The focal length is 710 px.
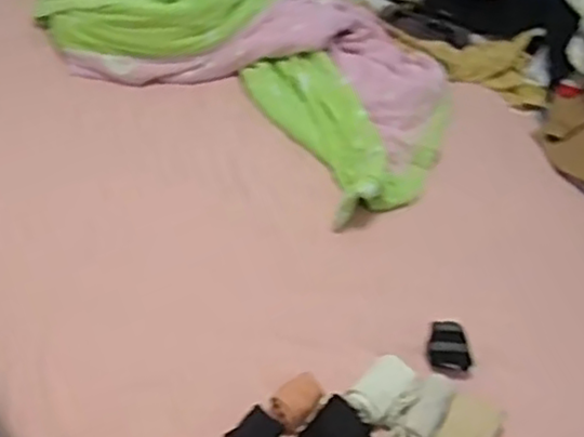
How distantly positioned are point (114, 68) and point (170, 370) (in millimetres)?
738

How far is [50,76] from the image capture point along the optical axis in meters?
1.517

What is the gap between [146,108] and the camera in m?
1.398

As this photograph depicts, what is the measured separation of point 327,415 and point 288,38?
0.844 meters

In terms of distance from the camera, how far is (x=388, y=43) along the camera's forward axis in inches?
63.86

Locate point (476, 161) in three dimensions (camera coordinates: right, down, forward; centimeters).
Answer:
(32.5, -9.8, 134.2)

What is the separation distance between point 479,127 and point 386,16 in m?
0.380

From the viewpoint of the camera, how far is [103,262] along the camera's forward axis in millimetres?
1086

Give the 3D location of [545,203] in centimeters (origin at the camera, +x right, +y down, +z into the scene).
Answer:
(42.9, -2.1, 129.3)

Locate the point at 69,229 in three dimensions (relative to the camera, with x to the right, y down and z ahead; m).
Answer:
(-0.355, 0.019, 1.104)

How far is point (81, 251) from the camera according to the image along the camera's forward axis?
108.3 cm

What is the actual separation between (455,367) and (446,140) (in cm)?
51.2

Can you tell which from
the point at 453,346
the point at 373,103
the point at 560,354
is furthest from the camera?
the point at 373,103

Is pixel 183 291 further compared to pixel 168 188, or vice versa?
pixel 168 188

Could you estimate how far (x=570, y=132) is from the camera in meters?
1.413

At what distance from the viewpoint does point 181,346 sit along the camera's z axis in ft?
3.389

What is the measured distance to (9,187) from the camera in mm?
1126

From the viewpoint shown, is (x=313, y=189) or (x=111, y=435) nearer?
(x=111, y=435)

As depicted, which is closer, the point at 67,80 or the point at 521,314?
the point at 521,314

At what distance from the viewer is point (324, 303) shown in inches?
44.60

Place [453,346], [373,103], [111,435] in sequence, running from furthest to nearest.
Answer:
[373,103]
[453,346]
[111,435]

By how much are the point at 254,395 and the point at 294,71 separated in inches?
29.75

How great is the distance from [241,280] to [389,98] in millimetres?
518
